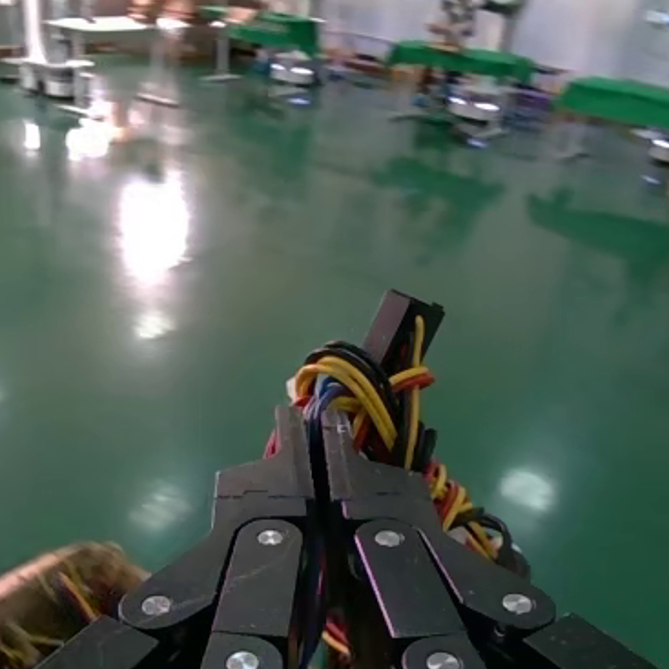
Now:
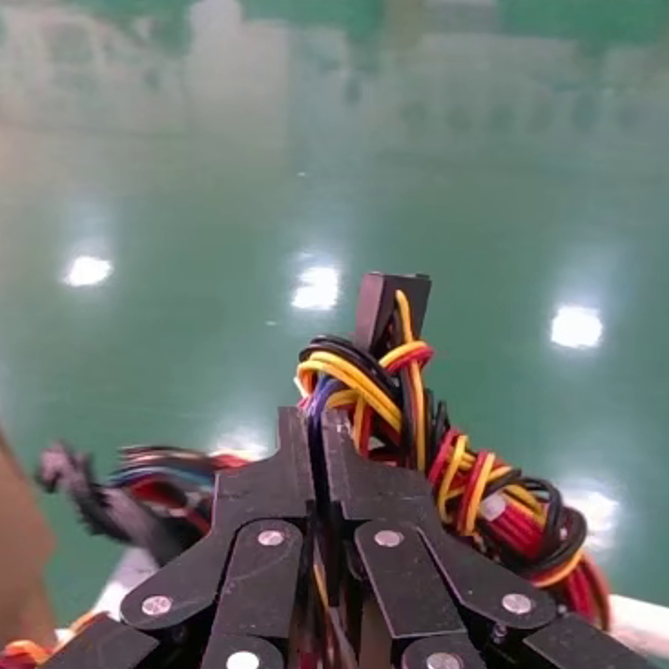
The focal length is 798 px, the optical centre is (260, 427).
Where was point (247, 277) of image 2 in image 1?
[475, 481]
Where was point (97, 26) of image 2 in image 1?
[391, 204]
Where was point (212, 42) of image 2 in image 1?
[493, 240]
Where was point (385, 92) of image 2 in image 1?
[654, 329]
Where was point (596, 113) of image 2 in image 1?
out of view
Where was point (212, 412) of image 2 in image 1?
hidden
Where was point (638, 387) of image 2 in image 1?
out of view
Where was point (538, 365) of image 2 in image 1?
out of view
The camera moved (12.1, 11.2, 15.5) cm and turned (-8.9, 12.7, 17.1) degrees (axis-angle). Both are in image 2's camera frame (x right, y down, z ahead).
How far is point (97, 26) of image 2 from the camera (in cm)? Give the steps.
In image 1: (391, 204)
Lens distortion: small
Corrected for the turn = (391, 204) rotated by (8.9, -12.7, -17.1) degrees = (123, 61)
Shift in y = 61 - 26 = 35 px
Pixels from centre = 61 - 427 = -366 px
Depth = (focal length × move down - pixels from centre × move ahead) / shift = (798 × 11.2 - (-366) × 15.5) / 35 = (8937.6 - (-5673)) / 35 = 14610.6 / 35 = 417.4 cm
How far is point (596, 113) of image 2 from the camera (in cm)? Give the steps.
In image 1: out of view, so can't triangulate
Depth by eye ≈ 318.3 cm
